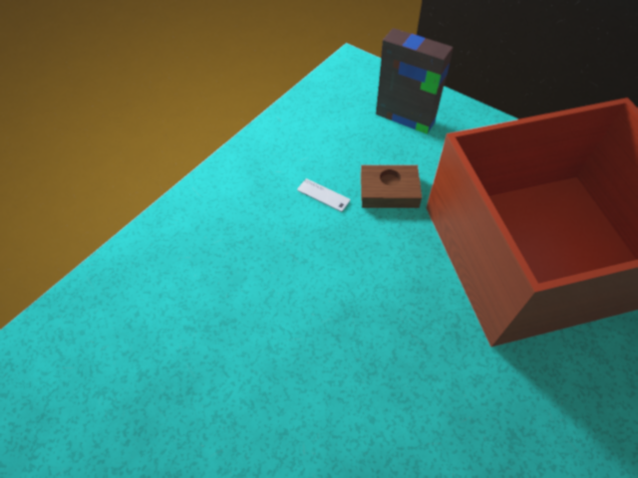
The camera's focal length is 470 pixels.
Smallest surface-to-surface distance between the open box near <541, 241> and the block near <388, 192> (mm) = 9
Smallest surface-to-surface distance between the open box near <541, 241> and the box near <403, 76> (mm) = 124
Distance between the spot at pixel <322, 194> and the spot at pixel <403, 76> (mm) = 190
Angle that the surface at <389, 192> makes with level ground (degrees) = 2
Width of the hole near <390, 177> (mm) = 28
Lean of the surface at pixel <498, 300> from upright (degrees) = 0
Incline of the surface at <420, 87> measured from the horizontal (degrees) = 90
